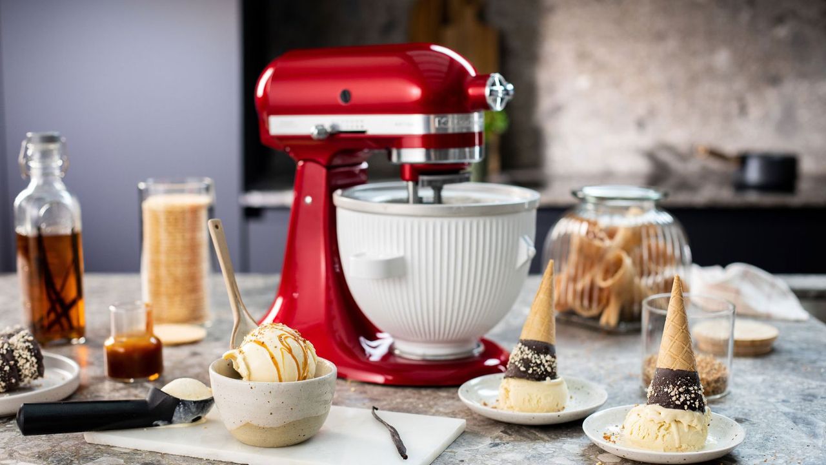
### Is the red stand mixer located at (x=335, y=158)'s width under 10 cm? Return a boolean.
False

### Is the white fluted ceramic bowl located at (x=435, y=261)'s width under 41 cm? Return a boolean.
True

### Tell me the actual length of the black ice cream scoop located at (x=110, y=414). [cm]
It comes to about 18.3 cm.

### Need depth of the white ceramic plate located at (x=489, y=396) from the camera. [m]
The depth is 1.416 m.

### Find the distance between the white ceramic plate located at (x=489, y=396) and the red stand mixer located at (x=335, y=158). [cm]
About 35.1 cm, straight-line.

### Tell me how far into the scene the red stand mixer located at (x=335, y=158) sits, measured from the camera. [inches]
Roughly 62.9 in from the viewpoint.

